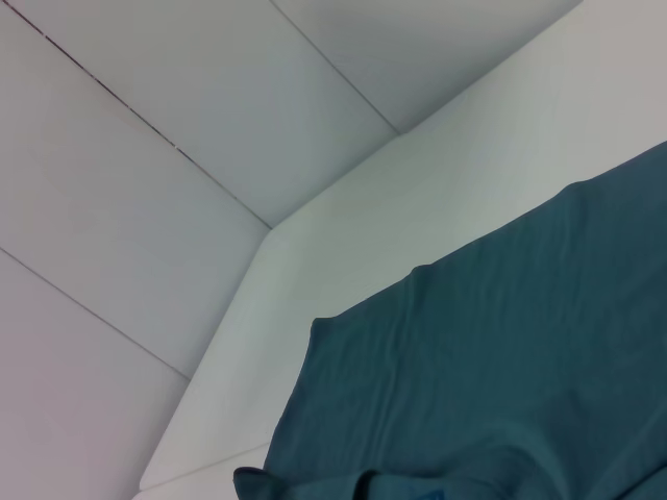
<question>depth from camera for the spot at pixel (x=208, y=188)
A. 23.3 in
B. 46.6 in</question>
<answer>B.</answer>
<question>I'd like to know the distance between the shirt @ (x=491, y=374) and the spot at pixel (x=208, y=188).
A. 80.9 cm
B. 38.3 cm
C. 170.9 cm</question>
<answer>A.</answer>
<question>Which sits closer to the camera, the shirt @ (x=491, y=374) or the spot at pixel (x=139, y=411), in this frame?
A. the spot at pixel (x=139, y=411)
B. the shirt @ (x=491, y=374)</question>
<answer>B.</answer>
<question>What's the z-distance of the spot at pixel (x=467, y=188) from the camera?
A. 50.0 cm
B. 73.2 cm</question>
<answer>B.</answer>
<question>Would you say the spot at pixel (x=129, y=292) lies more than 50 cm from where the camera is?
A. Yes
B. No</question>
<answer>A.</answer>
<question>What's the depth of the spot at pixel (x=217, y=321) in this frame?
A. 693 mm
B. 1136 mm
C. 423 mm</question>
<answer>B.</answer>
